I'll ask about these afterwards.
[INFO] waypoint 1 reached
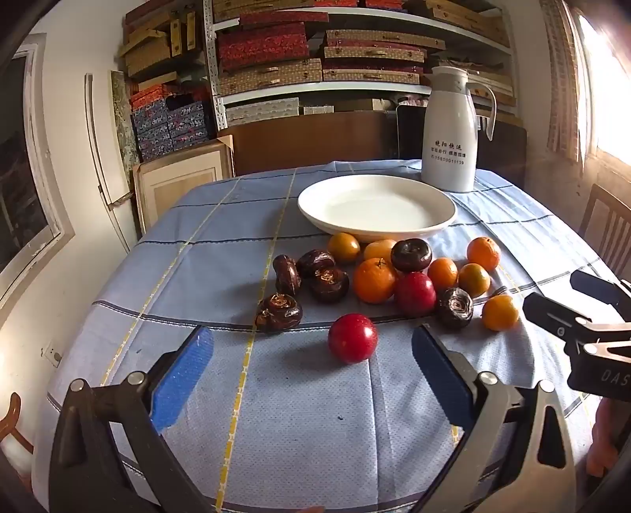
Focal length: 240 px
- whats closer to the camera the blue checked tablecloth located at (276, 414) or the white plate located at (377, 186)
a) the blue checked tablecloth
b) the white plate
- a
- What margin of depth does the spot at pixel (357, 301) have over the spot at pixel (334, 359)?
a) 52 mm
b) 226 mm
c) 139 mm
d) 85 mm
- a
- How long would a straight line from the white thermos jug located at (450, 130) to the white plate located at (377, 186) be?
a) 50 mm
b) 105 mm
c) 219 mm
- c
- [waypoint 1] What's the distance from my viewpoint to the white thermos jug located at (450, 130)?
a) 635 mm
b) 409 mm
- b
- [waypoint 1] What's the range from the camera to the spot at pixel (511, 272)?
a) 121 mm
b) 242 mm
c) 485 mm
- b
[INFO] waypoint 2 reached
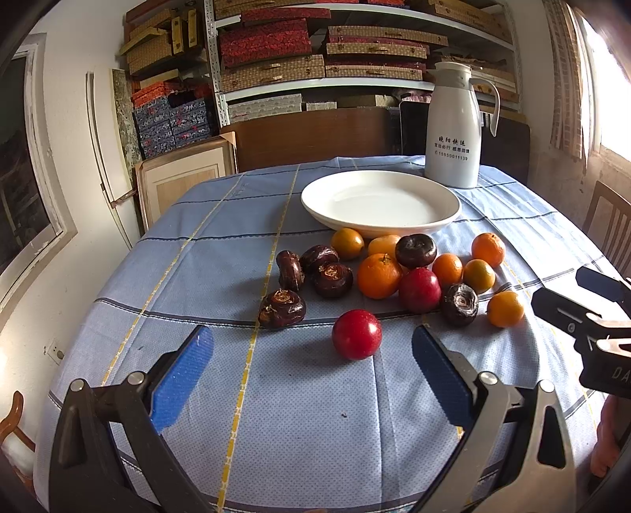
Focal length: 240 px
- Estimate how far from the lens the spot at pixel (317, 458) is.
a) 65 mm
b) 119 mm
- b
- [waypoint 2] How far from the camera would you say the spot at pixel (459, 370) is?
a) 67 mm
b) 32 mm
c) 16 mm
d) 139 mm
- a
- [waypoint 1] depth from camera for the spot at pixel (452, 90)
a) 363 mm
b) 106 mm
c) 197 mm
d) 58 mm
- a
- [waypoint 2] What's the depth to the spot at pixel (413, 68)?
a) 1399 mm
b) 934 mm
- b
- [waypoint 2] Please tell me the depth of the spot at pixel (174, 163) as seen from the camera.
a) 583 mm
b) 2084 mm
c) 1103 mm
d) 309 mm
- c
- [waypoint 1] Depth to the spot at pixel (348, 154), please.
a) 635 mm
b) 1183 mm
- b
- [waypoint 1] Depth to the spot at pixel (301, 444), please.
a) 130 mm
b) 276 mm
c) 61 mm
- a
